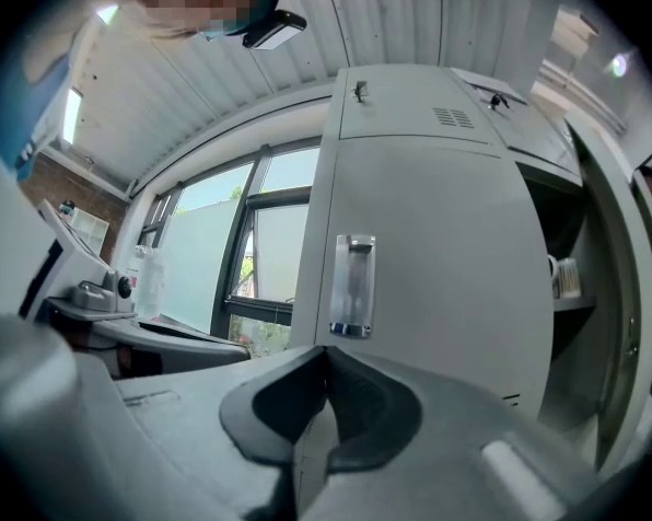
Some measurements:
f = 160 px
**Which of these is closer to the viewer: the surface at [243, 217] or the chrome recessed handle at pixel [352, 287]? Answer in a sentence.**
Of the two, the surface at [243, 217] and the chrome recessed handle at pixel [352, 287], the one nearest the camera is the chrome recessed handle at pixel [352, 287].

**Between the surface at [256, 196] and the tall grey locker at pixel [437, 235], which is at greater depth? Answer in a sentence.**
Seen from the camera, of the surface at [256, 196] and the tall grey locker at pixel [437, 235] the further one is the surface at [256, 196].

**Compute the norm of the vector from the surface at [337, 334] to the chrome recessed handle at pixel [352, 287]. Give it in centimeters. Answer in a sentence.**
A straight line from the surface at [337, 334] to the chrome recessed handle at pixel [352, 287] would be 5.0 cm long.

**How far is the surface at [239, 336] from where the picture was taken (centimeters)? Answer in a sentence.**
In camera coordinates, the surface at [239, 336] has a depth of 122.5 cm.

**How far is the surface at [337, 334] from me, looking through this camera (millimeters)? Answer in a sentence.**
The range from the camera to the surface at [337, 334] is 157 mm.

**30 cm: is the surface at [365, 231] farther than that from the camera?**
Nope

